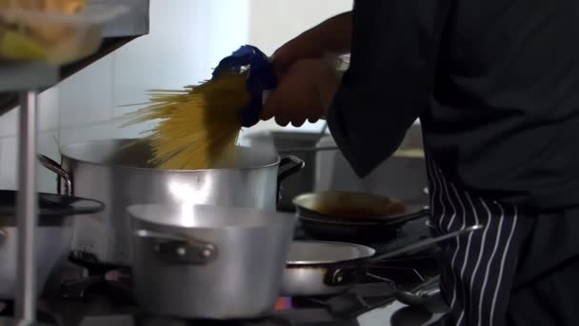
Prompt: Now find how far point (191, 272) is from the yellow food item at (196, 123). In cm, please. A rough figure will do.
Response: approx 50 centimeters

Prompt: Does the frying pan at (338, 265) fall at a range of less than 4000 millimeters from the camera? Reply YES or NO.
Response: YES

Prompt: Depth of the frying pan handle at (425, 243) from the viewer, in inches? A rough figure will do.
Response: It's roughly 83 inches from the lens.

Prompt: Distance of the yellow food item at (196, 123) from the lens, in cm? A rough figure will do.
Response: Estimated at 224 centimeters.

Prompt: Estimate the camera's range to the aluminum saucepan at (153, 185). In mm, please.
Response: That's 2070 millimeters.

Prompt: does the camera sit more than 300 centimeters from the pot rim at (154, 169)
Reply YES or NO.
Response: NO

